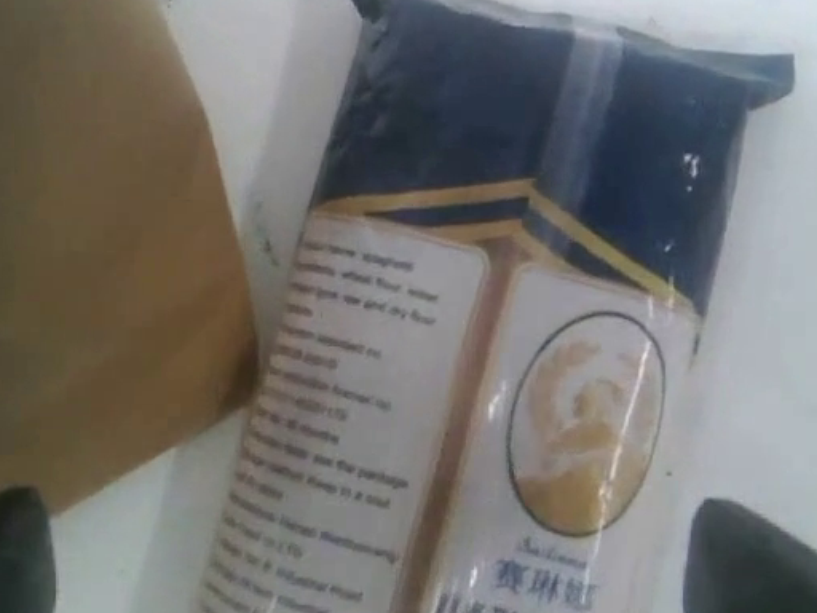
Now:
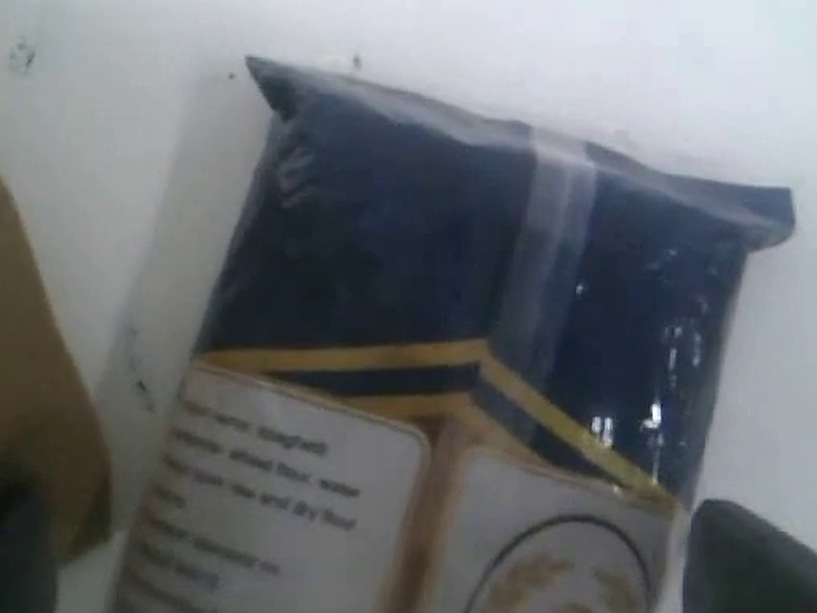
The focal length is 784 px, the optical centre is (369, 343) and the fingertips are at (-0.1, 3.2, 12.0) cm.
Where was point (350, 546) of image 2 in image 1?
[432, 336]
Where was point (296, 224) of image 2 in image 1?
[383, 98]
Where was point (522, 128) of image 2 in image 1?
[565, 17]
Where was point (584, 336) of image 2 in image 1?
[611, 171]
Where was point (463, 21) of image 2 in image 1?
out of view
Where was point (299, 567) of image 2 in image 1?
[395, 352]
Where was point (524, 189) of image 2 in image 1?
[563, 58]
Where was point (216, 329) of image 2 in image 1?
[326, 185]
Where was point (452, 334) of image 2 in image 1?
[507, 176]
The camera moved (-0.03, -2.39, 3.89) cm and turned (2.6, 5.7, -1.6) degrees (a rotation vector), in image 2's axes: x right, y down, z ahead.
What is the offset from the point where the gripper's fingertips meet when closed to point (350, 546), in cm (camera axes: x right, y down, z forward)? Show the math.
In image 1: (432, 336)
Lens distortion: small
With the camera's turn undone = (432, 336) rotated by (-2.6, -5.7, 1.6) degrees = (354, 372)
Parallax in y = 372 - 546 = -174 px
Pixels from centre = 372 - 343 = 29 px
Depth = (focal length × move down - pixels from centre × move ahead) / parallax = (784 × (-2.39) - 29 × 3.89) / (-174) = (-1873.76 - 112.81) / (-174) = -1986.57 / (-174) = 11.4 cm
Right of the camera = (x - centre x) × depth / focal length = (350 - 369) × 11.4 / 784 = -0.3 cm
Down from the camera = (y - centre y) × depth / focal length = (546 - 343) × 11.4 / 784 = 3.0 cm
Offset = (right, down, depth) - fingertips = (-0.3, 3.0, 11.4) - (-0.1, 3.2, 12.0) = (-0.2, -0.2, -0.6) cm
If I closed now, would that point be between the fingertips? yes
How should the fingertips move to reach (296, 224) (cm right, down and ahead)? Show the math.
In image 1: (383, 98)
Lens distortion: small
With the camera's turn undone = (383, 98) rotated by (-2.6, -5.7, 1.6) degrees = (311, 135)
Parallax in y = 135 - 224 = -89 px
Pixels from centre = 135 - 343 = -208 px
Depth = (focal length × move down - pixels from centre × move ahead) / parallax = (784 × (-2.39) - (-208) × 3.89) / (-89) = (-1873.76 - (-809.12)) / (-89) = -1064.64 / (-89) = 12.0 cm
Right of the camera = (x - centre x) × depth / focal length = (296 - 369) × 12.0 / 784 = -1.1 cm
Down from the camera = (y - centre y) × depth / focal length = (224 - 343) × 12.0 / 784 = -1.8 cm
Offset = (right, down, depth) - fingertips = (-1.1, -1.8, 12.0) - (-0.1, 3.2, 12.0) = (-1.0, -5.0, 0.0) cm
If I closed now, would that point be between the fingertips? no
